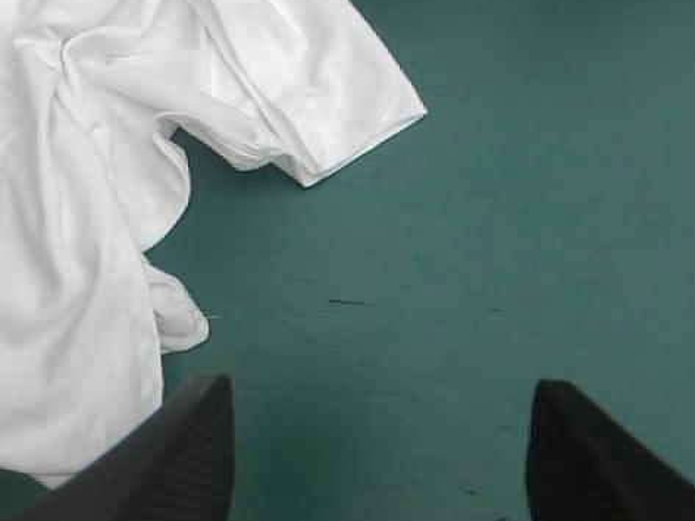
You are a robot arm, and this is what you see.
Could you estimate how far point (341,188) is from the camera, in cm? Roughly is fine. Roughly 37 cm.
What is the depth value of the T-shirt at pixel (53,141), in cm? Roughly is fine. Roughly 33 cm.
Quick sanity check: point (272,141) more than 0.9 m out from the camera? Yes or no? No.
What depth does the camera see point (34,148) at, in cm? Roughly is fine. Roughly 33 cm.
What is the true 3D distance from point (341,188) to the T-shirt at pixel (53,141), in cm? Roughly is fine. Roughly 14 cm.
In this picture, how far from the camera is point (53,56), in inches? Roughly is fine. Roughly 13 in.
